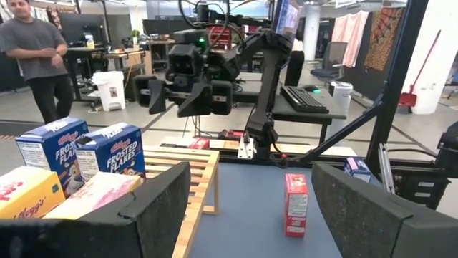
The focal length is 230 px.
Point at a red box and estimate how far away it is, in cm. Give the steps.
Location: (296, 190)
Edge pixels: (295, 236), (296, 174)
Size in pixels = √((296 − 295)² + (236 − 174)²) = 62 px
Real size ≈ 13.4 cm
Distance from the camera = focal length × real size / size in pixels = 230 × 13.4 / 62 = 49.7 cm
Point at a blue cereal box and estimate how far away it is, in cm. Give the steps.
Location: (109, 147)
Edge pixels: (76, 154), (141, 148)
Size in pixels = √((141 − 76)² + (154 − 148)²) = 65 px
Real size ≈ 8.0 cm
Distance from the camera = focal length × real size / size in pixels = 230 × 8.0 / 65 = 28.3 cm
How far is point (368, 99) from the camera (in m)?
4.378
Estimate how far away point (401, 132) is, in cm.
306.4
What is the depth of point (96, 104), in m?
3.994
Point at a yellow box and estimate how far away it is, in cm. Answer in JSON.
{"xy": [31, 188], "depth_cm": 19.2}
